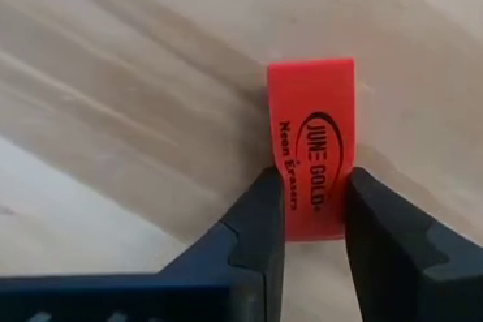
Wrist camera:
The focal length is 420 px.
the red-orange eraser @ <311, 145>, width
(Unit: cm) approx. 1.9 centimeters
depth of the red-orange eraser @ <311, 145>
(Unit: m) approx. 0.099 meters
